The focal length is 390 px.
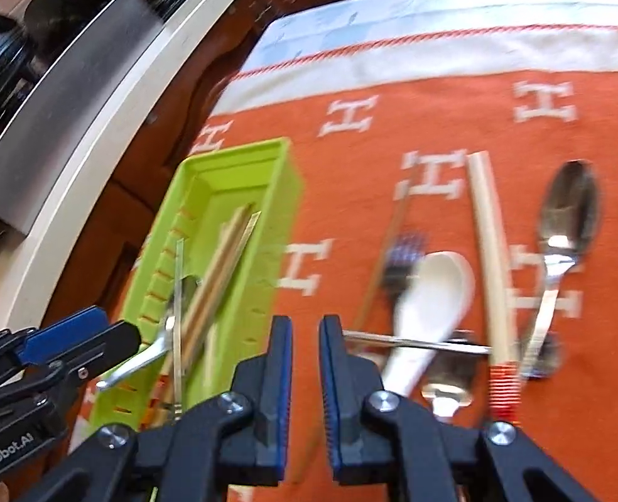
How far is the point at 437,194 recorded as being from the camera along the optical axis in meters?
0.257

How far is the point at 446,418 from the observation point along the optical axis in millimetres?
189

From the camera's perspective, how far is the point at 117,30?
0.402 m

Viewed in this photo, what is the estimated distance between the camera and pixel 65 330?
183 millimetres

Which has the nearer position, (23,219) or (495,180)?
(495,180)

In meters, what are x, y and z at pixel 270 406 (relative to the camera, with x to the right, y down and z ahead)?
(-0.008, 0.035, 0.080)

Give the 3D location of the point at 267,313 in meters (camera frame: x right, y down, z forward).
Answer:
(-0.030, 0.045, 0.273)

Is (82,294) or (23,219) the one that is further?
(82,294)

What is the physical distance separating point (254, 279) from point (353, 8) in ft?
1.326

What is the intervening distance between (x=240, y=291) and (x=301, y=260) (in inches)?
2.49

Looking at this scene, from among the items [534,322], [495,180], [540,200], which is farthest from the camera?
[495,180]

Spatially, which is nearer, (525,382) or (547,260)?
(525,382)

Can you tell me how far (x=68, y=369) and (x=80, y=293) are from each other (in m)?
0.293

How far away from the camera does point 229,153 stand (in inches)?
12.47

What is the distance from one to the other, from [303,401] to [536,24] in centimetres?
39.0

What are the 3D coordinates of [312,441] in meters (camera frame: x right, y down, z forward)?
(0.002, 0.118, 0.218)

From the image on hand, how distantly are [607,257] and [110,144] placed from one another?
46.3 cm

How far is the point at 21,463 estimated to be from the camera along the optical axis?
0.304 ft

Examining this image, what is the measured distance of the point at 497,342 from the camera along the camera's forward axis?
7.28 inches

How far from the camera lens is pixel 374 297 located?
245mm

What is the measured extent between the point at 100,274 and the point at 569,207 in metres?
0.457

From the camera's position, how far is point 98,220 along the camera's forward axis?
39.7 cm

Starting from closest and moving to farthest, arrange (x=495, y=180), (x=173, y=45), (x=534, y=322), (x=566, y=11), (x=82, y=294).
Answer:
(x=534, y=322) → (x=495, y=180) → (x=566, y=11) → (x=82, y=294) → (x=173, y=45)
